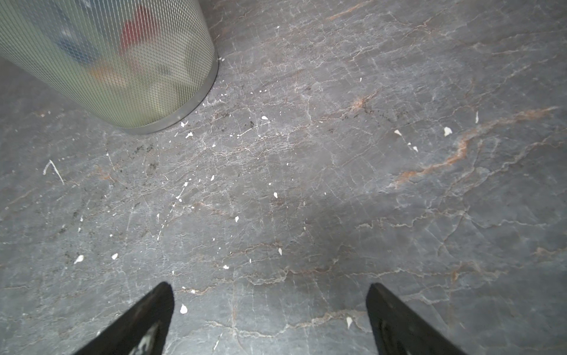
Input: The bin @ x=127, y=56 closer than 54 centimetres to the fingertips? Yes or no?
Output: Yes.
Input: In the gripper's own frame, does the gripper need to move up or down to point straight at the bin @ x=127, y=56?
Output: Up.
